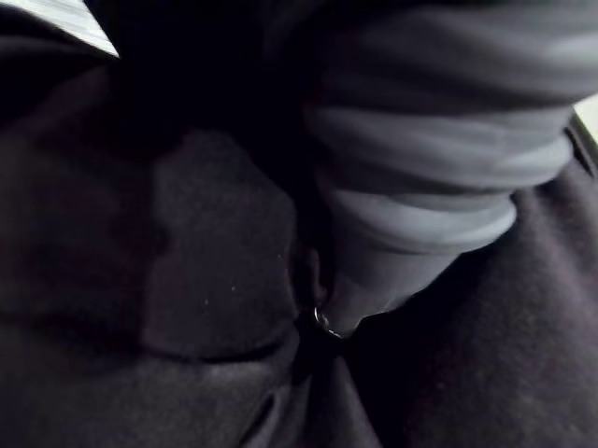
Where along the depth axis is point (6, 233), counting from the camera in mm? Reply in plain English. Around 79 mm.
Where along the depth axis is point (35, 234), counting from the camera in mm? Reply in plain English. Around 80 mm.
Where along the depth axis is point (128, 413), counting from the camera in mm? Reply in plain English. Around 64 mm.
Where along the depth axis is point (8, 165), counting from the camera in mm? Reply in plain English. Around 85 mm.
Where along the depth axis is point (97, 193), counting from the camera in mm? Reply in plain English. Around 83 mm.
Where along the depth axis is point (9, 227), counting from the camera in mm? Reply in plain English. Around 80 mm.
What's the range from the camera to point (19, 242) in mm? Reply in plain English. 79 mm or so.
